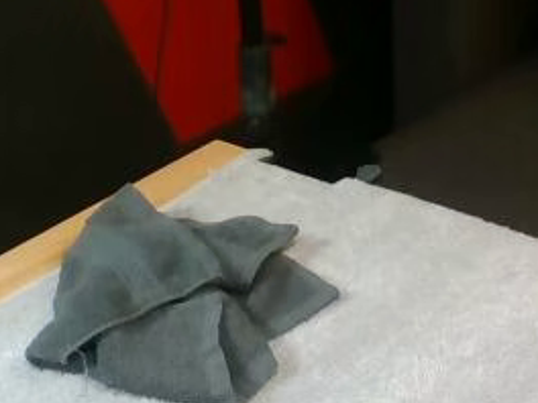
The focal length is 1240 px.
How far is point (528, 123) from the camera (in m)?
1.484
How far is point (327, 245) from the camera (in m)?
0.830
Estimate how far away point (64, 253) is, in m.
0.859
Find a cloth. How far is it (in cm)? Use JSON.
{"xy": [168, 304], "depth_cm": 74.3}
